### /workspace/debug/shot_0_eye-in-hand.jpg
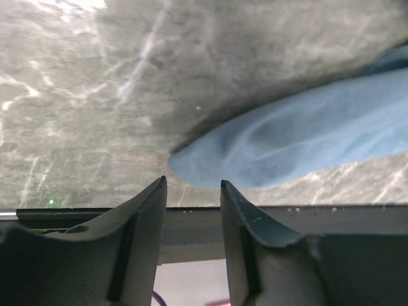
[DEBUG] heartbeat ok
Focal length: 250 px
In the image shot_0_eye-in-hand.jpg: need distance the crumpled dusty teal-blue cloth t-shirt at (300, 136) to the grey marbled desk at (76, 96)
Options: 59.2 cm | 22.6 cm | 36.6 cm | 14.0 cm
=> 14.0 cm
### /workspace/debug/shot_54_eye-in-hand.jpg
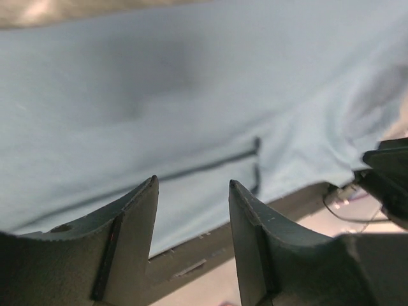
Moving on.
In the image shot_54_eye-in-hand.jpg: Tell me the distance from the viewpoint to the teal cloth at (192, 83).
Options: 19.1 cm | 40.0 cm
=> 19.1 cm
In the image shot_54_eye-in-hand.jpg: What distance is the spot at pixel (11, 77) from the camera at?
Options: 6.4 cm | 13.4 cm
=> 13.4 cm
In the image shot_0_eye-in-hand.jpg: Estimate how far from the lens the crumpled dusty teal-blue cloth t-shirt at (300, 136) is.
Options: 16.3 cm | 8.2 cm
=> 16.3 cm
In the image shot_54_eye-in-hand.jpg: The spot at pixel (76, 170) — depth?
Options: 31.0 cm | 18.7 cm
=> 18.7 cm
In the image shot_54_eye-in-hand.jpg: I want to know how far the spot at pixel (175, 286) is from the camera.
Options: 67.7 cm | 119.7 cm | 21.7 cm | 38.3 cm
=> 38.3 cm
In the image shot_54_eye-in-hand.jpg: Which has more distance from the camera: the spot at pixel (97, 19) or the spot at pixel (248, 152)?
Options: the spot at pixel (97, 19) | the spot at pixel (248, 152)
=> the spot at pixel (248, 152)
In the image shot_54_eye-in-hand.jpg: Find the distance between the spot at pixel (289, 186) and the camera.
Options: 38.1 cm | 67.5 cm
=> 38.1 cm
